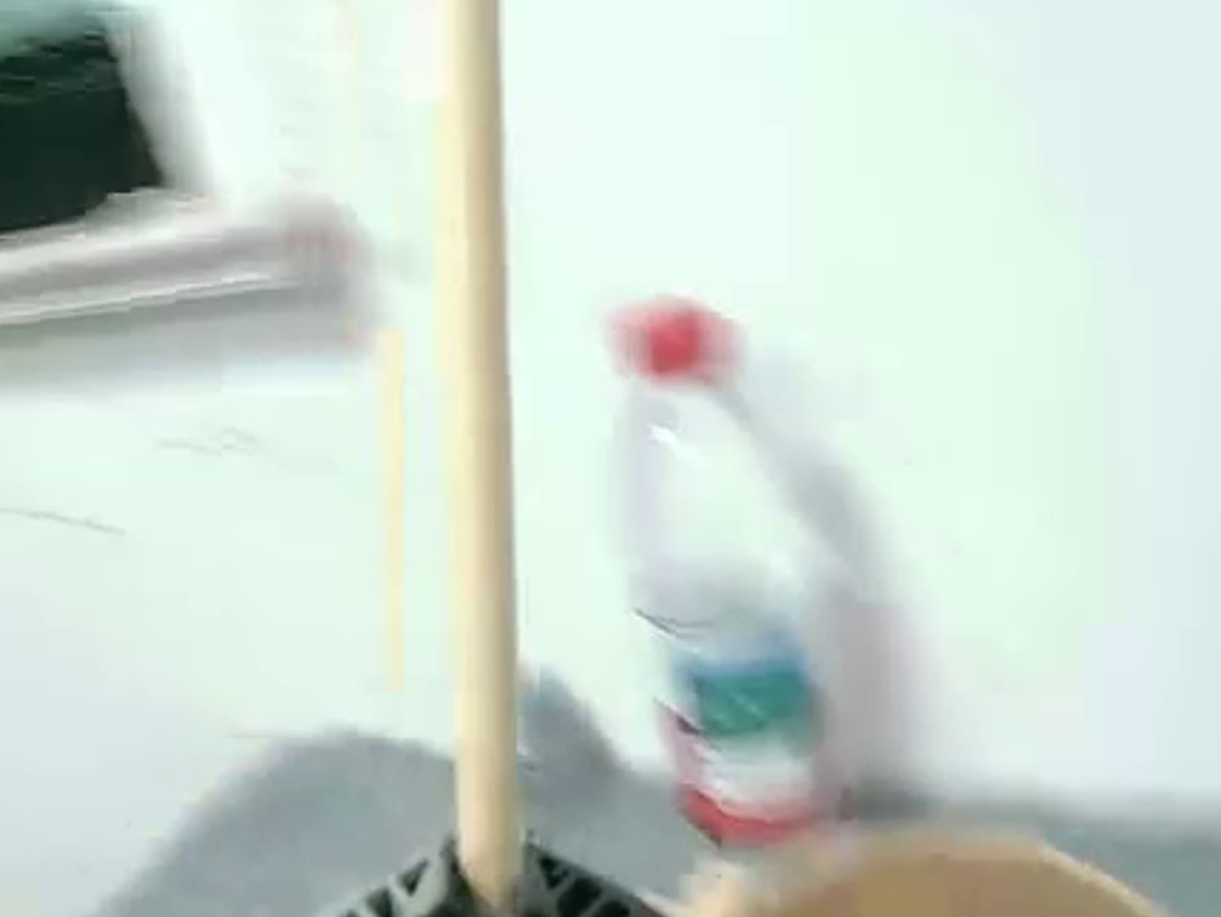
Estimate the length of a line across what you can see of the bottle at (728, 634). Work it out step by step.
True span ≈ 19.9 cm
Endpoints: (703, 307), (745, 848)
Span in pixels = √((745 - 703)² + (848 - 307)²) = 543 px
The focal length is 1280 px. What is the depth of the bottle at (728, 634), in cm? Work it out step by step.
Depth = focal length × true span / span in pixels = 1280 × 19.9 / 543 = 46.9 cm
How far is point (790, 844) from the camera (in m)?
0.49
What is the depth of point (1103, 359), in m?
0.44
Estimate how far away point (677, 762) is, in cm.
48.4
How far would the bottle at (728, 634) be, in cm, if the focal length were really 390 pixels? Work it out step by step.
Depth = focal length × true span / span in pixels = 390 × 19.9 / 543 = 14.3 cm
